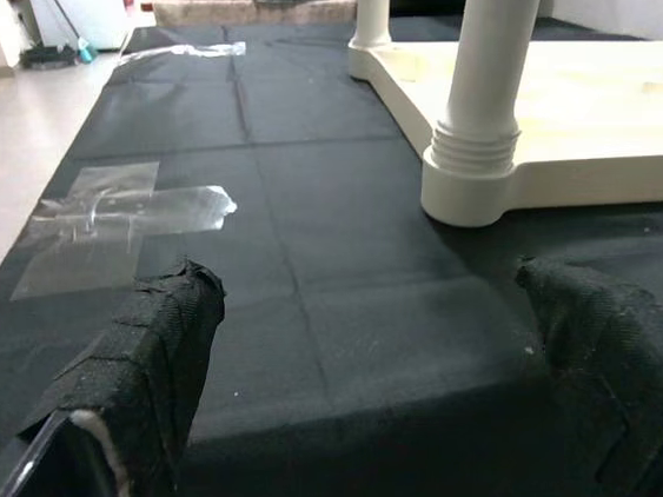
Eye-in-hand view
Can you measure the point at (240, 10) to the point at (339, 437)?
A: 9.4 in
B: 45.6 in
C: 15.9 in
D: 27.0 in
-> B
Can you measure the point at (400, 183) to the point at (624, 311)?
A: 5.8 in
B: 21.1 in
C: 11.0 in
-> C
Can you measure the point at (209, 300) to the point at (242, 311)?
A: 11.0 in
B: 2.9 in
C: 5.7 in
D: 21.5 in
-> C
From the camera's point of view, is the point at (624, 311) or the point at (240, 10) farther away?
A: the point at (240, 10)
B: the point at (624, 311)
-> A
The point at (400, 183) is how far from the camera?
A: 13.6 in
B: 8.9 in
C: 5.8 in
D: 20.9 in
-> A
